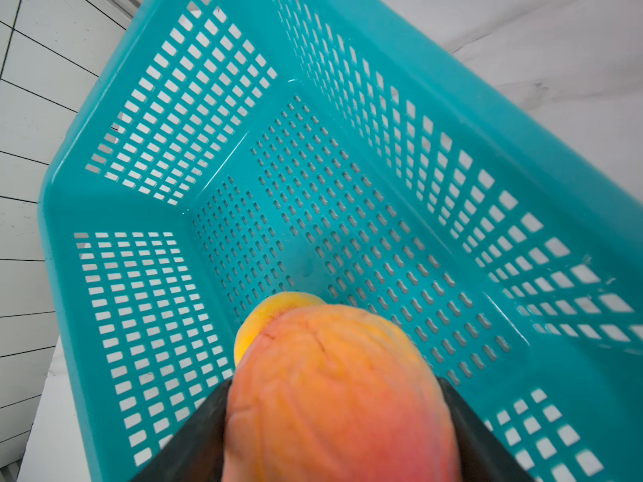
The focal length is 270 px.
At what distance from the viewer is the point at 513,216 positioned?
0.101m

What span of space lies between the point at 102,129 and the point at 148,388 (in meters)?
0.188

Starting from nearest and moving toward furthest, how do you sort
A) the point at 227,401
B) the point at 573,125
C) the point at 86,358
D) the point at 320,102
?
the point at 227,401 → the point at 573,125 → the point at 86,358 → the point at 320,102

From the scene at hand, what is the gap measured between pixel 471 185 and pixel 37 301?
0.616 meters

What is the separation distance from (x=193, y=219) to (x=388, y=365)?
0.280 metres

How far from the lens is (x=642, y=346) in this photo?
86mm

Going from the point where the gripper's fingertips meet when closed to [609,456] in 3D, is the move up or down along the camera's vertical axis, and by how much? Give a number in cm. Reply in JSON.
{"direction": "down", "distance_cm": 3.2}

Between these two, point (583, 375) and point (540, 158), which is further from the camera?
point (583, 375)

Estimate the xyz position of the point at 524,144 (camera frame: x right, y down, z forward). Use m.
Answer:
(0.063, -0.028, 0.080)

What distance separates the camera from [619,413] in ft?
0.349

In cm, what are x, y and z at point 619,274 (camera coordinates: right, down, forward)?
(8.9, 0.9, 7.6)

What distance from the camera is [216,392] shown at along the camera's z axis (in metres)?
0.074

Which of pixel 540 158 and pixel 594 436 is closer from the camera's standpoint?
pixel 540 158

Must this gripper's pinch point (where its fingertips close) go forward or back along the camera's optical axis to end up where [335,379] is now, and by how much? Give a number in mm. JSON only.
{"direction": "back", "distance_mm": 30}

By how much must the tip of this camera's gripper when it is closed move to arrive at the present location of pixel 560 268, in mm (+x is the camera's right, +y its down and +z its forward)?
(86, -41, 3)

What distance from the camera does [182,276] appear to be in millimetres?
261

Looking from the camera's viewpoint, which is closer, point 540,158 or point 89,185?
point 540,158

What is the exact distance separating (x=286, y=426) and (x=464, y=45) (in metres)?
0.234

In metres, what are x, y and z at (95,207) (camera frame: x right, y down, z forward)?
(-0.202, -0.028, 0.252)

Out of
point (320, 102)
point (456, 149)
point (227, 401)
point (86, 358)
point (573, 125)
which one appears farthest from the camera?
point (320, 102)

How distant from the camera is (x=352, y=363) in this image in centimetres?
6.7

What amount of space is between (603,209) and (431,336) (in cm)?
12.5

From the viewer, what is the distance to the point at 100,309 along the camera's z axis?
8.13 inches

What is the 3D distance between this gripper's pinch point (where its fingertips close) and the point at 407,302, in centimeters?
10.6

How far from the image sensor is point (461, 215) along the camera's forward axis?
13.9 centimetres

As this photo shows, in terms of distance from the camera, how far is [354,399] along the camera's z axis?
6.2 cm
